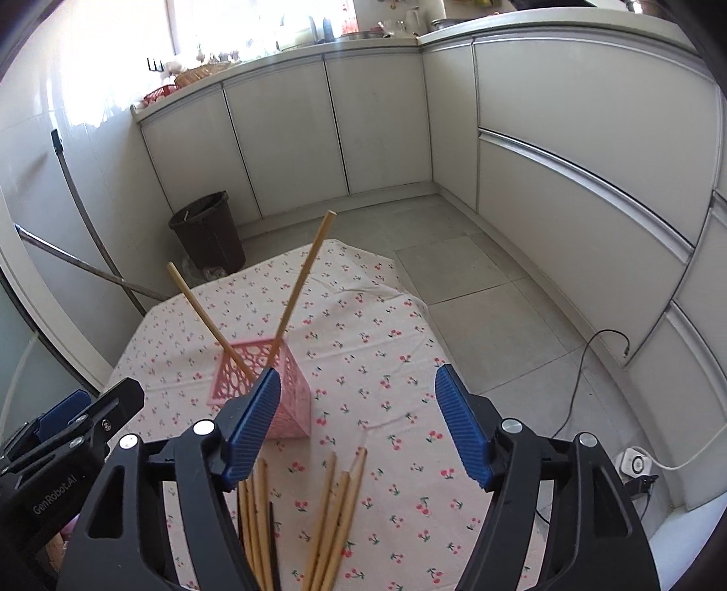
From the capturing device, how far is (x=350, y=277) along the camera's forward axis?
0.468 meters

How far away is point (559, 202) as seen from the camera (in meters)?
0.527

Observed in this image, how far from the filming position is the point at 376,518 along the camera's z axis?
0.208 m

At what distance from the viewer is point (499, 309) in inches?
28.34

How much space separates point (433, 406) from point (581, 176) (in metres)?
0.562

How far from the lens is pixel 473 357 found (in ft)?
2.047

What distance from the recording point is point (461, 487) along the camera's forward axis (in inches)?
8.55

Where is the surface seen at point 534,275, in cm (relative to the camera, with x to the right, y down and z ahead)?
(53.3, -6.3, 75.9)

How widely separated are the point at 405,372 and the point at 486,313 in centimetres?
47.9

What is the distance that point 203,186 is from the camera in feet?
3.277

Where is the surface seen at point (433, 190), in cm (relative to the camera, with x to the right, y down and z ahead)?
(34.1, -51.3, 128.1)

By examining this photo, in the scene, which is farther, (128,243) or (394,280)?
(128,243)

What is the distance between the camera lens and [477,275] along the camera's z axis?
835 millimetres

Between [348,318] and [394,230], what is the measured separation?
76.7 centimetres

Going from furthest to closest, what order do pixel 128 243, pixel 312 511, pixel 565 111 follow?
pixel 128 243 → pixel 565 111 → pixel 312 511

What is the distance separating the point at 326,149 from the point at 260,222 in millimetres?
441

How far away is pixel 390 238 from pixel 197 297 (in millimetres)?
747

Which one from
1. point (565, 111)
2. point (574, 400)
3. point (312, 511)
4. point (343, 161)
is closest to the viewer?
point (312, 511)

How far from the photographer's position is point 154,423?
11.86 inches

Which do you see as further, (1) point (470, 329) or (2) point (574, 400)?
(1) point (470, 329)

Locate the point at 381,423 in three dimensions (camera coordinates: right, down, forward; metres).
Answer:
(0.020, 0.140, 0.287)

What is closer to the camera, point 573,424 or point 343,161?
point 573,424

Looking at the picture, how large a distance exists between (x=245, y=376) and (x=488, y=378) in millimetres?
519
